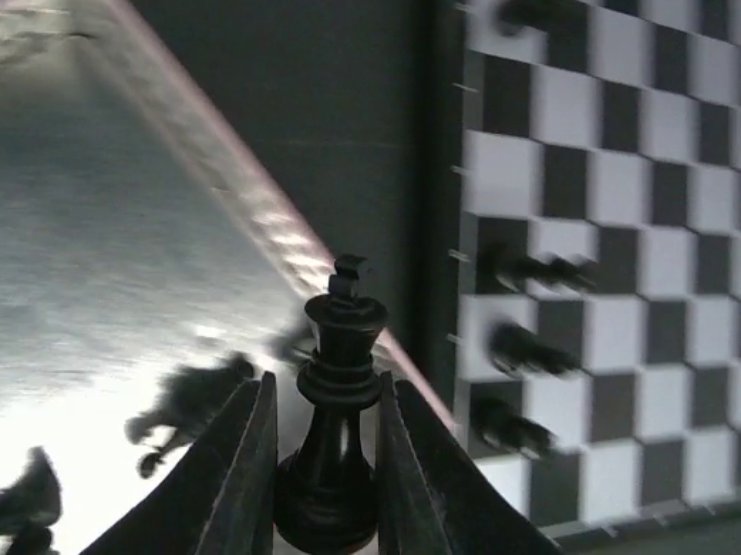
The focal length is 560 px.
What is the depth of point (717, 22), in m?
0.272
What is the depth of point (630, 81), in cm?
24.8
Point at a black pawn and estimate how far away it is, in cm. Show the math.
Position in the image: (498, 426)
Edges: (472, 408), (545, 456)
Size in pixels = √((545 - 472)² + (456 - 408)²) = 87 px
Actual size ≈ 3.0 cm
Depth = focal length · actual size / size in pixels = 560 · 3.0 / 87 = 19.3 cm
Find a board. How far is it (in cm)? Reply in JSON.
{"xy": [609, 135], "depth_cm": 24.2}
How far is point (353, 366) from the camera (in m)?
0.087
